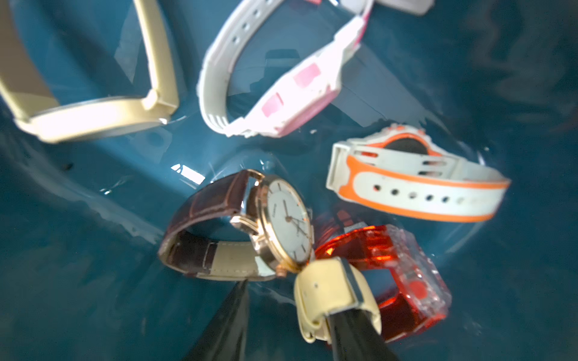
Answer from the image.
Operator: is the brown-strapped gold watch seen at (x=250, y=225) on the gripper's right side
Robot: nope
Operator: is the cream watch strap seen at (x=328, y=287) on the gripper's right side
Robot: yep
